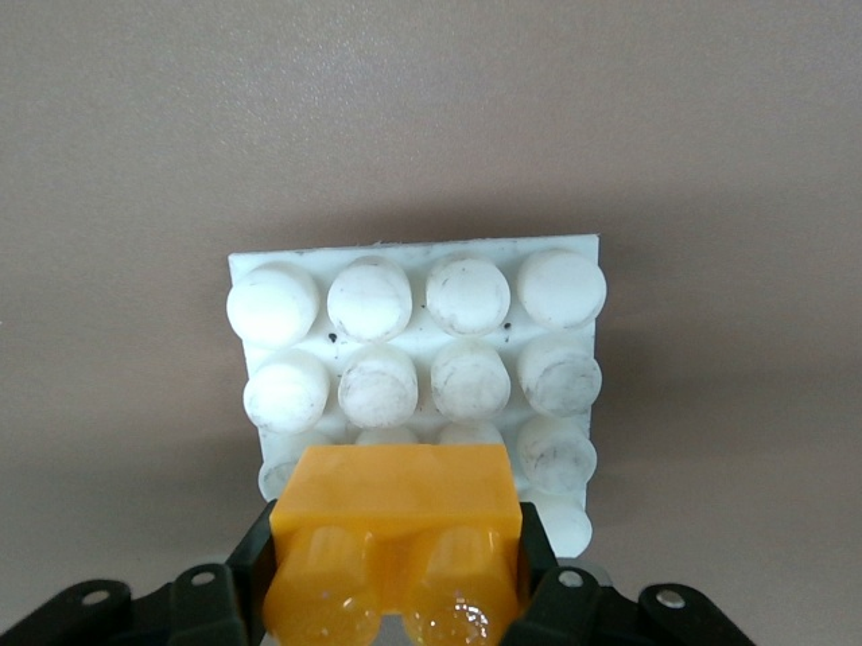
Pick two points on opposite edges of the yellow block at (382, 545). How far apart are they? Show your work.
Physical span ≈ 5.9 cm
Edges: (275, 545), (516, 545)
Apparent span = 516 − 275 = 241 px
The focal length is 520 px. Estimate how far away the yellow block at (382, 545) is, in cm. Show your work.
Depth = focal length × physical span / apparent span = 520 × 5.9 / 241 = 12.7 cm
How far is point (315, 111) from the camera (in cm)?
17.0
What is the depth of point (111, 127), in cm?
16.8
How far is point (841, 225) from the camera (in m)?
0.192
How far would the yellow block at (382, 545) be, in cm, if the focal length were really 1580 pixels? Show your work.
Depth = focal length × physical span / apparent span = 1580 × 5.9 / 241 = 38.7 cm
